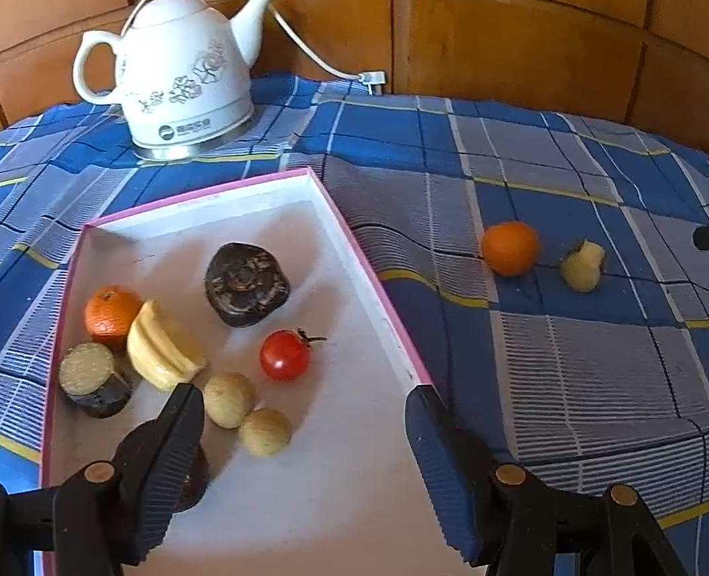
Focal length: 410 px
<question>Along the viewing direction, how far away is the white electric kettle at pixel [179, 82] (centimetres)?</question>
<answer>33.9 centimetres</answer>
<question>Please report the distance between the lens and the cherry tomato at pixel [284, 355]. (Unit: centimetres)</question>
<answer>19.9 centimetres</answer>
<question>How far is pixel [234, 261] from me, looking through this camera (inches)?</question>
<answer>9.1 inches</answer>
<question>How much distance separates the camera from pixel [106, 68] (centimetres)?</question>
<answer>51.1 centimetres</answer>
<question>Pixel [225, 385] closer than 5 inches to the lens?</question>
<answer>nope</answer>
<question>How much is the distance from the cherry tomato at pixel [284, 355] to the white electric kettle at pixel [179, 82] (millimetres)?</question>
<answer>303 millimetres</answer>
